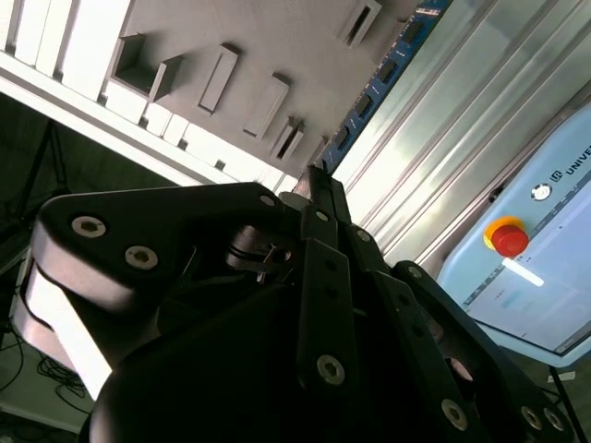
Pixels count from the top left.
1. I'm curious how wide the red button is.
0.029 m
